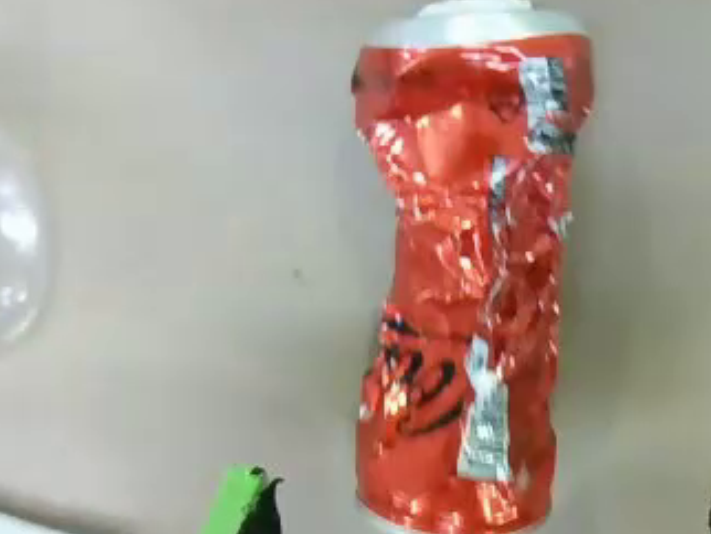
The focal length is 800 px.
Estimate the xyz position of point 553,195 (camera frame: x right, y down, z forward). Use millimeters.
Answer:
(43, -16, 169)

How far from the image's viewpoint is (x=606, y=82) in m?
0.202

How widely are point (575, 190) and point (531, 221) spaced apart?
46mm

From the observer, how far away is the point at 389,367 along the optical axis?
19.4 cm

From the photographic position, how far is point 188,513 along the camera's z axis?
0.248 meters

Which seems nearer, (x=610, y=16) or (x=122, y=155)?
(x=610, y=16)

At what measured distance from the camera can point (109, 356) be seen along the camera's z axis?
241 mm

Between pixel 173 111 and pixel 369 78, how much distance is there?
7.3 centimetres

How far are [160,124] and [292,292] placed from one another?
0.061m

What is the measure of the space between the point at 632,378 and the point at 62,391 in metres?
0.177

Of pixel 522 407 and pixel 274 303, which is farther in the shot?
pixel 274 303

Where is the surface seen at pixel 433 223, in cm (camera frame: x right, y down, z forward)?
(1.7, -1.0, 17.8)

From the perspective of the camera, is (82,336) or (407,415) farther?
(82,336)

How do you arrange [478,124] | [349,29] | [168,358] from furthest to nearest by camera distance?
[168,358] → [349,29] → [478,124]

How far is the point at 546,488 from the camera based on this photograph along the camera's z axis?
18.8cm

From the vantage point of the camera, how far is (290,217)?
223 mm

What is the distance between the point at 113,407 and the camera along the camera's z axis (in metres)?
0.244

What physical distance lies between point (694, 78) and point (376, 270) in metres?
0.102

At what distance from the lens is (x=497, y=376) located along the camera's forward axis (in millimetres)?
177

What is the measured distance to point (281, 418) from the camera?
236mm

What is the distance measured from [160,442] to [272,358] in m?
0.049

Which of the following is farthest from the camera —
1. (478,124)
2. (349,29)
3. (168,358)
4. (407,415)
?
(168,358)

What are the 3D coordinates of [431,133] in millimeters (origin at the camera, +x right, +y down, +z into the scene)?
(16, -29, 169)
